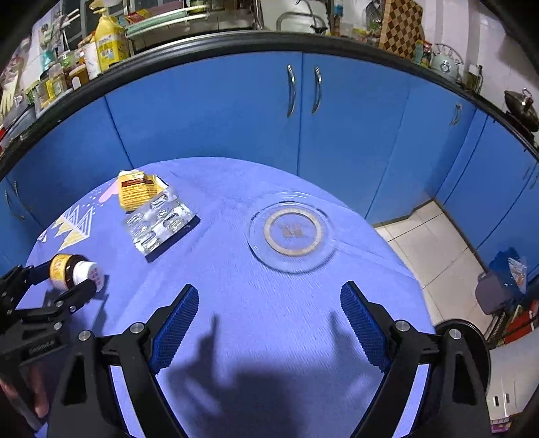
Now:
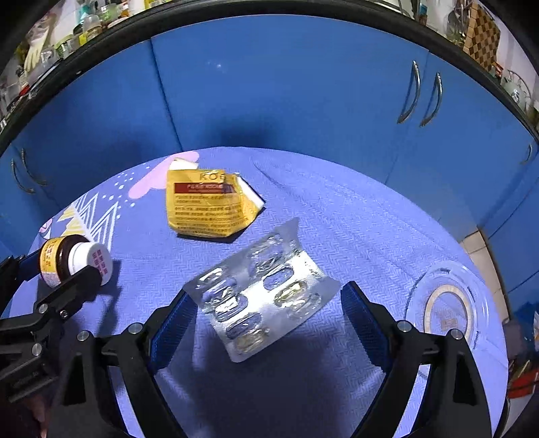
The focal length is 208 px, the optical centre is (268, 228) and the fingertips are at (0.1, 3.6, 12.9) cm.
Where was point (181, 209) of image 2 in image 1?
[125, 195]
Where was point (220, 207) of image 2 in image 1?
[143, 190]
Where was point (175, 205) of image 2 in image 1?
[122, 194]
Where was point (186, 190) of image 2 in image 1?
[127, 185]
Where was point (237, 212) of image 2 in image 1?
[153, 192]
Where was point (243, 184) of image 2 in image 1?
[158, 179]
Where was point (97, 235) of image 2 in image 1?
[81, 227]
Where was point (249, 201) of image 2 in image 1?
[160, 187]
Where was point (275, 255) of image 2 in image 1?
[165, 206]
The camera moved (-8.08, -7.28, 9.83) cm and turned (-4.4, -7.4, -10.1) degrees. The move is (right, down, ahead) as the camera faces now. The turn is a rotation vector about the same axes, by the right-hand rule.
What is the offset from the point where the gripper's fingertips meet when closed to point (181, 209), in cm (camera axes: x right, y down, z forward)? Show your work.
Match in image 1: (125, 195)
Lens distortion: too large to triangulate
Depth by eye ≈ 11.7 cm
Right of the camera ≈ -5.3 cm
Down from the camera ≈ -1.2 cm
Offset = (right, down, depth) − fingertips = (-5.3, -1.2, 11.7) − (0.1, 3.6, 12.9) = (-5.4, -4.8, -1.2) cm
Between the fingers? no
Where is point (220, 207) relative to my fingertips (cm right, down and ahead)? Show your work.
Match in image 1: (143, 190)
Lens distortion: too large to triangulate
Depth by eye ≈ 12.3 cm
Right of the camera = (x − centre x) × depth ÷ focal length = (220 − 268) × 12.3 ÷ 208 = -2.8 cm
Down from the camera = (y − centre y) × depth ÷ focal length = (207 − 228) × 12.3 ÷ 208 = -1.2 cm
Offset = (right, down, depth) − fingertips = (-2.8, -1.2, 12.3) − (0.1, 3.6, 12.9) = (-2.9, -4.8, -0.6) cm
Between the fingers? no
